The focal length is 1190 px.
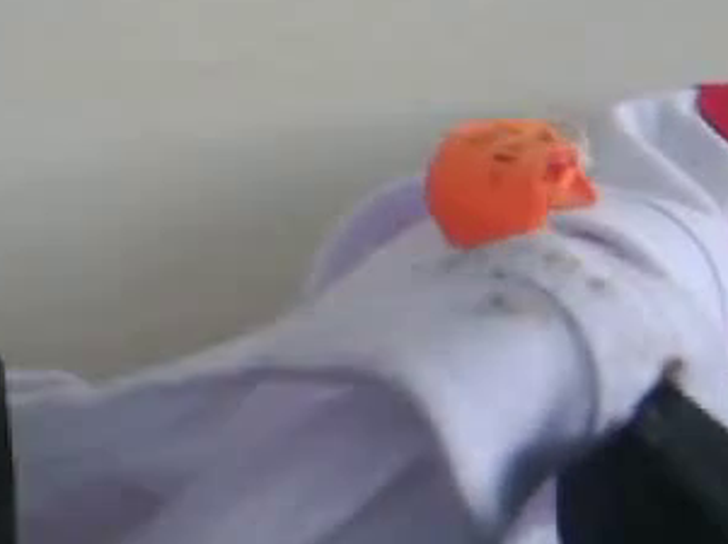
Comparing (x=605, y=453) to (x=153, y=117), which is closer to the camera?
(x=605, y=453)

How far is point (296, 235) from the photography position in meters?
0.311

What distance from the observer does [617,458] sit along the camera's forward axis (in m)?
0.107

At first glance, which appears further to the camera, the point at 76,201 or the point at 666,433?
the point at 76,201

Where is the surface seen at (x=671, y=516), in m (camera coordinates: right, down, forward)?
(0.023, 0.018, 0.096)

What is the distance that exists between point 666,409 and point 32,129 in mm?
233

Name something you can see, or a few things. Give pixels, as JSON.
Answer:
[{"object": "orange neck tag", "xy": [506, 184]}]

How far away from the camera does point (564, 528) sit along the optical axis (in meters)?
0.122

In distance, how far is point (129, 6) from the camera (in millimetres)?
318

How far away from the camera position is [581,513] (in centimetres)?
11.7

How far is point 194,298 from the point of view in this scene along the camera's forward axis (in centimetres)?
30.2

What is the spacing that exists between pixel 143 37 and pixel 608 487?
0.778ft

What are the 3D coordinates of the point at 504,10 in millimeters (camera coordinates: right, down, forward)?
(41, -75, 341)

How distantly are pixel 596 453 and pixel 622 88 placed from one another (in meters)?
0.246

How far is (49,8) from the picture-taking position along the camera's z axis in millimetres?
314

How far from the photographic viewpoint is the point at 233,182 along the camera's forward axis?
31.2 cm

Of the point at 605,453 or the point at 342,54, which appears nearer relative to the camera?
the point at 605,453
